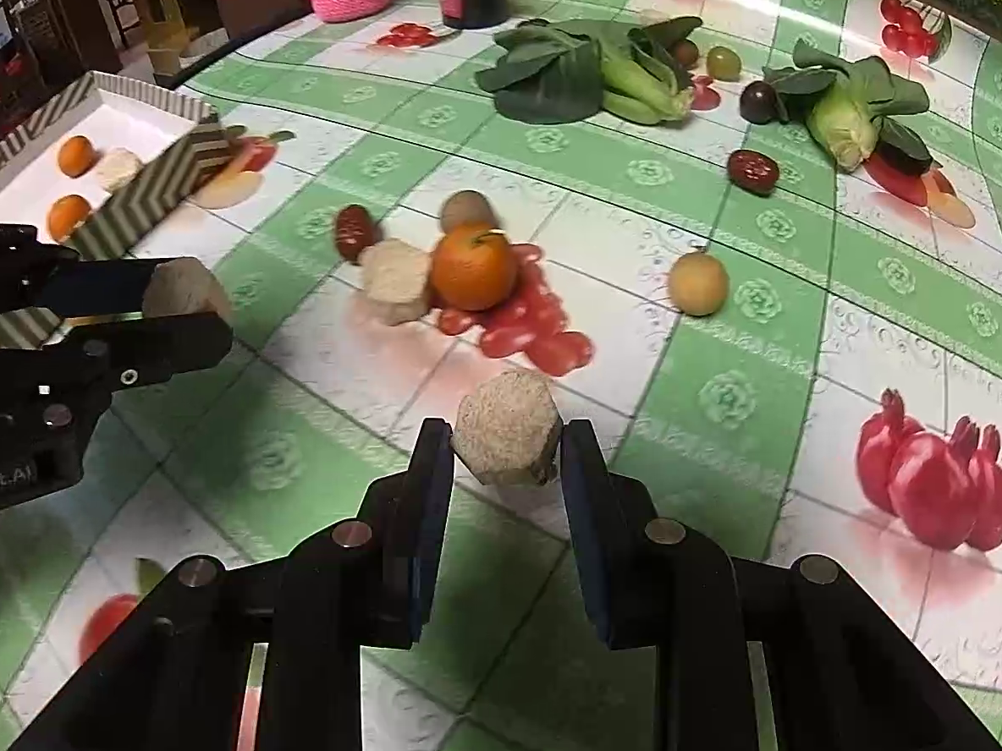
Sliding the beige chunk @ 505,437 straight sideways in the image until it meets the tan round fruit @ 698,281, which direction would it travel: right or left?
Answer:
right
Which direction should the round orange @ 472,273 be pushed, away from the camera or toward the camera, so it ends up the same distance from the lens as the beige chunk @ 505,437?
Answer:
toward the camera
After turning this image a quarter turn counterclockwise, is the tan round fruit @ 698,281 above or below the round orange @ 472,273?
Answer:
above
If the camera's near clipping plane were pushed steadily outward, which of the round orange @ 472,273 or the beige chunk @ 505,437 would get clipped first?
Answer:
the beige chunk
